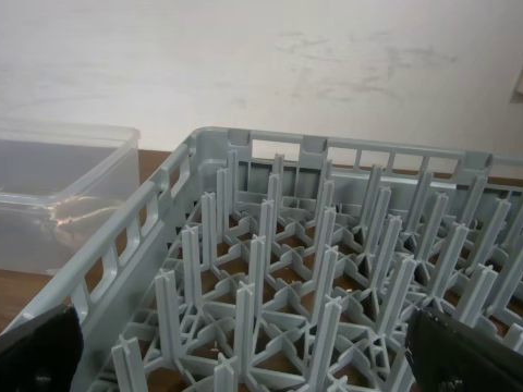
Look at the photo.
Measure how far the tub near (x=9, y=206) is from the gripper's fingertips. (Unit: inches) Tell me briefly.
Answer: 11.2 in.
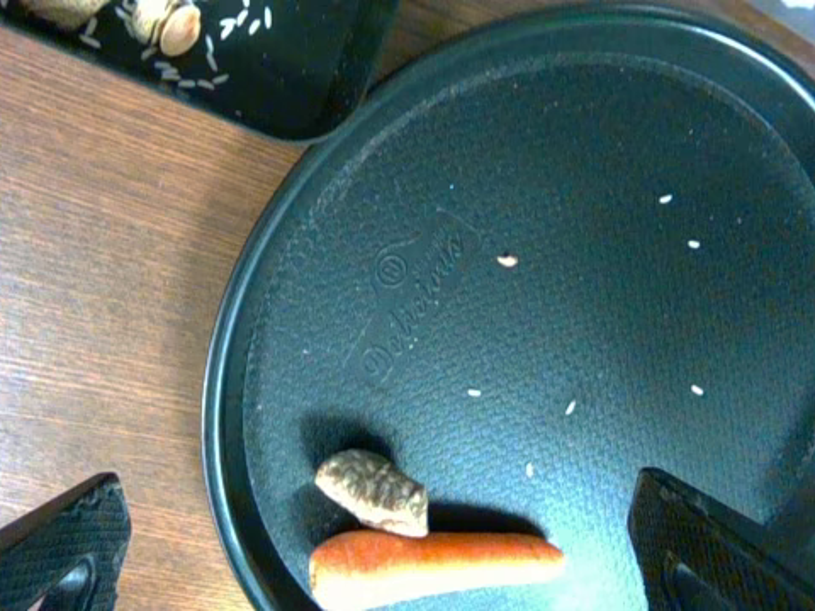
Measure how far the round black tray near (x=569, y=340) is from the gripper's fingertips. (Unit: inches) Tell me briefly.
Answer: 7.9 in.
